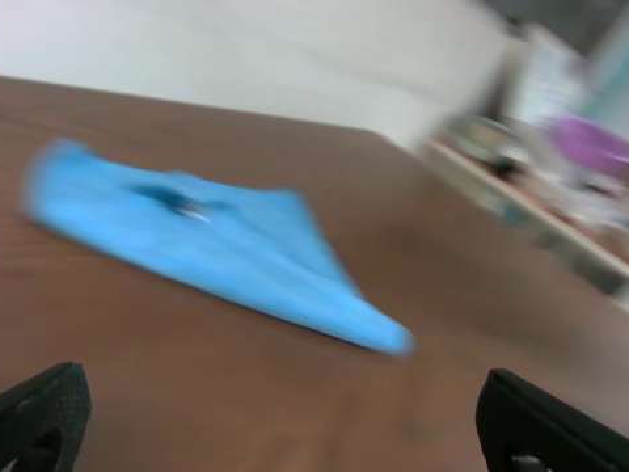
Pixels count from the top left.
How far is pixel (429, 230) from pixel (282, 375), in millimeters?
476 mm
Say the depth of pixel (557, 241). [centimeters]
116.6 cm
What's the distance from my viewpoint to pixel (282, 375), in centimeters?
31.9 cm
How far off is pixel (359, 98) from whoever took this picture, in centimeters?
108.7 cm
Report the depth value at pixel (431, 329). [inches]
18.6 in
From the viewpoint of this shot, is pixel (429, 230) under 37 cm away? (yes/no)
No
